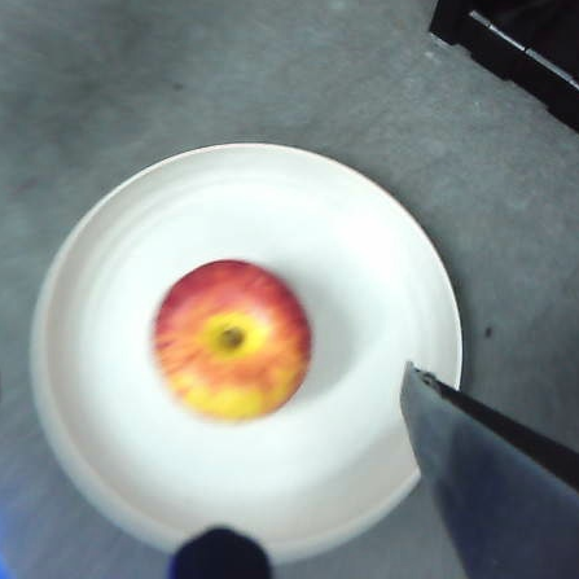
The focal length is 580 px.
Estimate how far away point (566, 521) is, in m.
0.09
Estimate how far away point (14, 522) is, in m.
0.29
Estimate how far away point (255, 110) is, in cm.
32.7
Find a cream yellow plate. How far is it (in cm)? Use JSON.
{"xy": [359, 255], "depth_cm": 29.2}
